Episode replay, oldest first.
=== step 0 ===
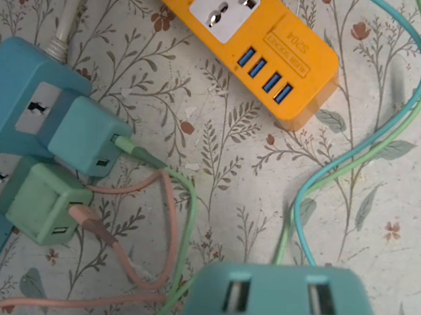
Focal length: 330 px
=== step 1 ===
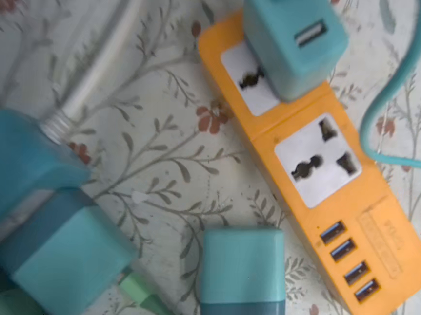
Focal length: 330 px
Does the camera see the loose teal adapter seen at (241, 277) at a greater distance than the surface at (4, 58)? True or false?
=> False.
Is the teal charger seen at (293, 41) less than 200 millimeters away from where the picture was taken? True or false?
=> True.
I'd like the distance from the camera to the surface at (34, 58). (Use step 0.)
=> 225 millimeters.
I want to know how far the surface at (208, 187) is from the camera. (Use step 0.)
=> 227 millimeters.
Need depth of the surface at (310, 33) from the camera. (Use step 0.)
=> 182 millimeters.
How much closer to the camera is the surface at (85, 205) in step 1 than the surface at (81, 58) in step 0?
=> 106 millimeters.
